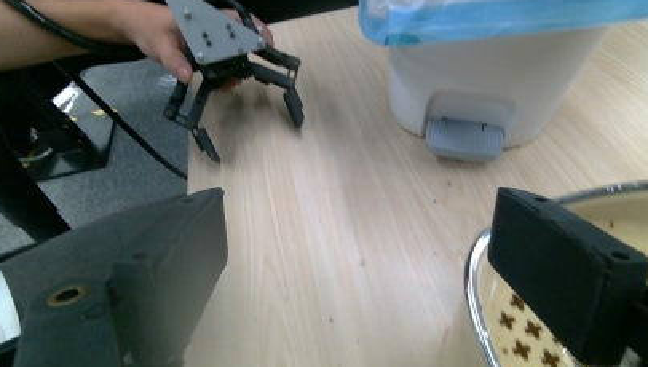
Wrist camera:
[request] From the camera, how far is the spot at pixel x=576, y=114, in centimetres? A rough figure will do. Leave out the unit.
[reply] 36
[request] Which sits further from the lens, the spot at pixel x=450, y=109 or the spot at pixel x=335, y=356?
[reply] spot at pixel x=450, y=109
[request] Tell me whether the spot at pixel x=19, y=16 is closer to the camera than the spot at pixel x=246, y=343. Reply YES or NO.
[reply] NO
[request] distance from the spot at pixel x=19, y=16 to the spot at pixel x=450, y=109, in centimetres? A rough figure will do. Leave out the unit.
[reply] 42
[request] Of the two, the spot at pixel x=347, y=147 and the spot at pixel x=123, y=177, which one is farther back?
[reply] spot at pixel x=123, y=177
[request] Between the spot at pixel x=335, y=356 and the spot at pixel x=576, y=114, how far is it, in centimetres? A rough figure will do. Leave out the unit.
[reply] 34
